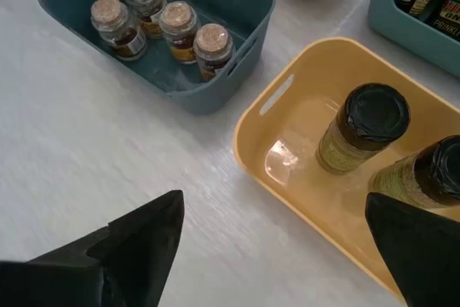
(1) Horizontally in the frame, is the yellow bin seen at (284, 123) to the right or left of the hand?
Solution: right
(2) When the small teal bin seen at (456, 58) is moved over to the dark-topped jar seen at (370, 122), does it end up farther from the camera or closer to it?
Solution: closer
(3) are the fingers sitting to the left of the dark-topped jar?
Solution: yes
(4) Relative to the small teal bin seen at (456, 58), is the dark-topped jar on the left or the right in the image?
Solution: left
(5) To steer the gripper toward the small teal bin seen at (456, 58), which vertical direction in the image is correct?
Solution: up
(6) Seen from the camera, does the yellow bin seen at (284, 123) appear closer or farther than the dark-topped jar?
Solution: farther
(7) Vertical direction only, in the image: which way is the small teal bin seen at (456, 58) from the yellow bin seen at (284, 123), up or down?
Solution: up
